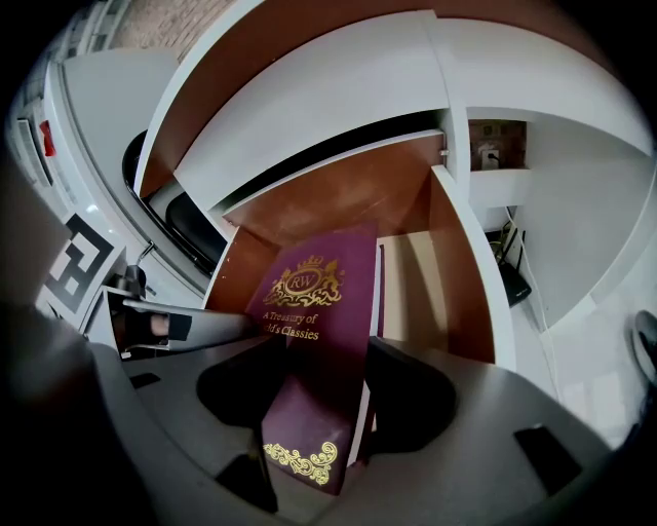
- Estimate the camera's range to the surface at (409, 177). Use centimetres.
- 13.2 centimeters
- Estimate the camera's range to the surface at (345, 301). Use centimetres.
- 10.7 centimeters
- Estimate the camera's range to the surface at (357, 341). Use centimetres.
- 8.7 centimeters
